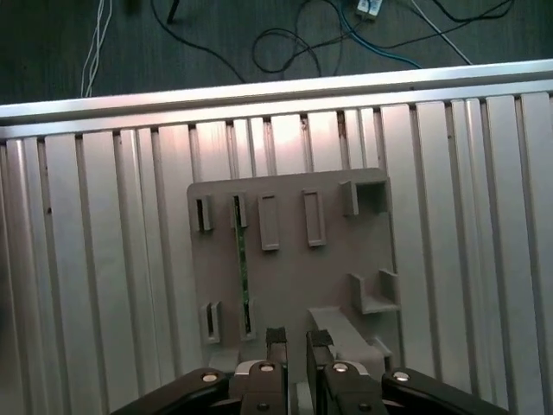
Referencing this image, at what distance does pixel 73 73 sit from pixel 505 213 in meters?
1.35

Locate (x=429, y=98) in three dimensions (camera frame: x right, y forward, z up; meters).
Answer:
(0.168, 0.370, 0.124)

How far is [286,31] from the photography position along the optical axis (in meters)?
1.21

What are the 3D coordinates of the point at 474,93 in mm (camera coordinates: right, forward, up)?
(219, 371, 130)

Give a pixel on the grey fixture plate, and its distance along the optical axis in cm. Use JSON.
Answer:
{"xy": [294, 286], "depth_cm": 35.7}

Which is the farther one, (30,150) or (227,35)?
(227,35)

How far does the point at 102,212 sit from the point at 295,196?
0.667 feet

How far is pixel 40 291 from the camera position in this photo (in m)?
0.35

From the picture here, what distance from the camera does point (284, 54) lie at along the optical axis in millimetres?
1208

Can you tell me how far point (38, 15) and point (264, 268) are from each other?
54.93 inches

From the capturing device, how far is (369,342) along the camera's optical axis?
1.130ft

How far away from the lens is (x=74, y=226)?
357mm

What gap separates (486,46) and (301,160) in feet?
4.21

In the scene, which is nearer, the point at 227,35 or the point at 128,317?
the point at 128,317

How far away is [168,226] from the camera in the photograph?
360mm

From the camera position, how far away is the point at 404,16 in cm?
122.5

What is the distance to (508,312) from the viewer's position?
372 mm

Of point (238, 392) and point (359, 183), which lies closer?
point (238, 392)
